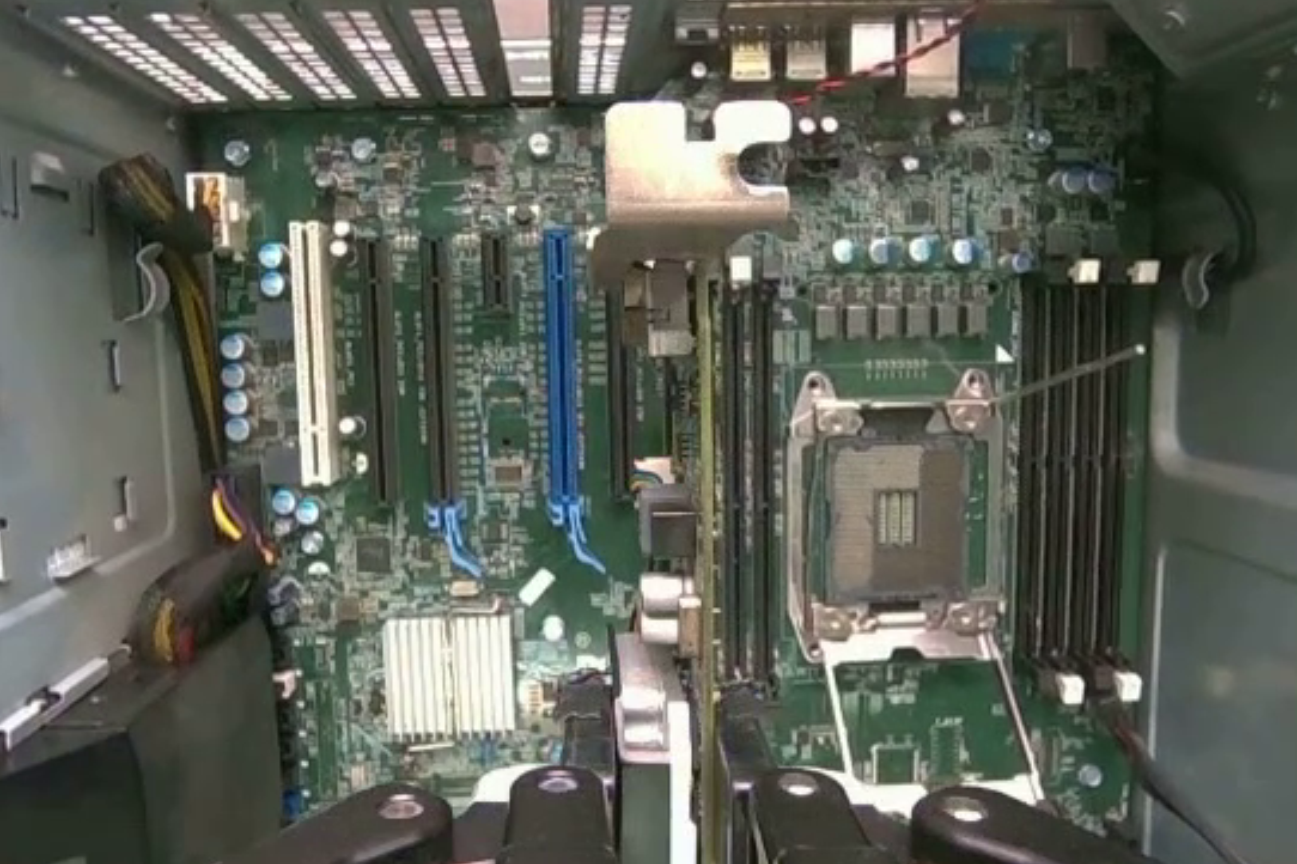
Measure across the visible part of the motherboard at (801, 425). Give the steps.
Physical size ~ 31.7 cm
Edge pixels: (228, 417), (1142, 430)
Size in the image = sqrt((1142 - 228)**2 + (430 - 417)**2) = 914 px
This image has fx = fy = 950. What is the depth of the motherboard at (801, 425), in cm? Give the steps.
Distance from the camera = focal length * physical size / size in the image = 950 * 31.7 / 914 = 32.9 cm
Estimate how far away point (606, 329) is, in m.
0.32
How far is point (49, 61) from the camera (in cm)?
23.0
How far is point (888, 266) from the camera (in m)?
0.32
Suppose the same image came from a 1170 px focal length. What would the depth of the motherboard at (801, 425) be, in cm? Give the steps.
Distance from the camera = focal length * physical size / size in the image = 1170 * 31.7 / 914 = 40.6 cm
